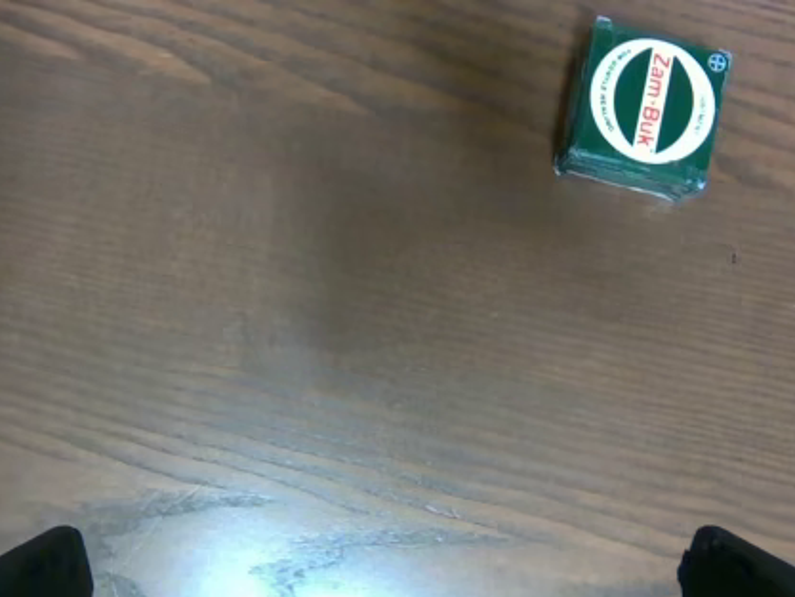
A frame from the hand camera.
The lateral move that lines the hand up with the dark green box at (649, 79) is 11.7 centimeters to the right.
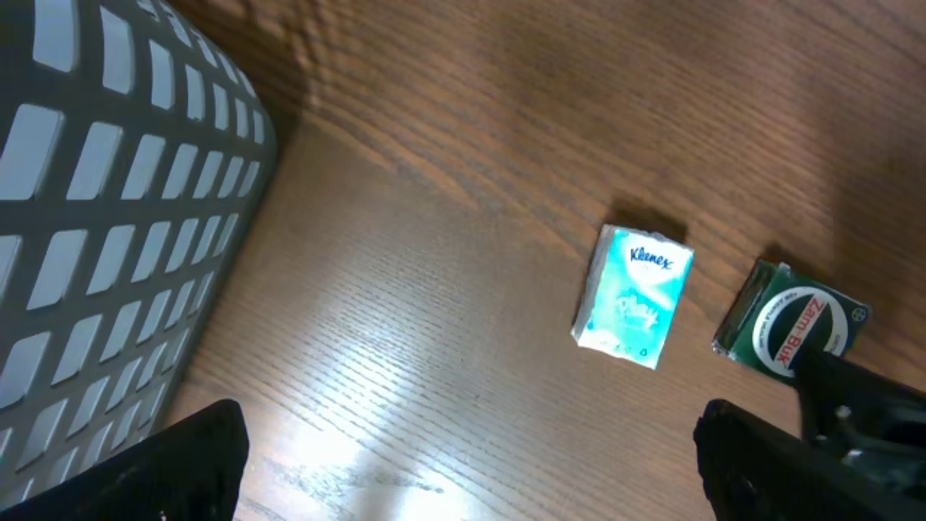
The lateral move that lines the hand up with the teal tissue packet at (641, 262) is 10.2 centimeters to the right.
